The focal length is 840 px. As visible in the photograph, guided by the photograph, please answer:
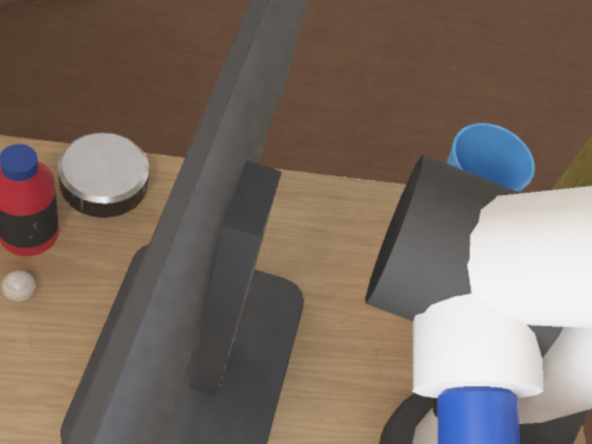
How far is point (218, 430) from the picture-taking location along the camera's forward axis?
740mm

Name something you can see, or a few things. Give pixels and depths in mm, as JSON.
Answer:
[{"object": "bottle", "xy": [24, 201], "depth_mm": 742}, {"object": "monitor", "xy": [169, 281], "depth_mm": 345}, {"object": "ball", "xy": [18, 285], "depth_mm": 764}]

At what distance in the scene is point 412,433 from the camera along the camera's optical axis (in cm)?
74.2

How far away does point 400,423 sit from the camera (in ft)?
2.446

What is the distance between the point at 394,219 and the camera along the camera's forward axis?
46.2cm

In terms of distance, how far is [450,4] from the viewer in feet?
7.068

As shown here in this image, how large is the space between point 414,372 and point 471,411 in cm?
3.6

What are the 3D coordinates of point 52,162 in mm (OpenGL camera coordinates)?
(-244, 60, -871)

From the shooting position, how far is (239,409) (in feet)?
2.474

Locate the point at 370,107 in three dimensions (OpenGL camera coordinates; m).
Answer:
(0.169, 0.262, -1.904)

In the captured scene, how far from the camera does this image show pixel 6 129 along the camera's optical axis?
66.64 inches

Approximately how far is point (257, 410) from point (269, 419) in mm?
14

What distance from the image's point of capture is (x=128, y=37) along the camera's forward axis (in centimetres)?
188.3
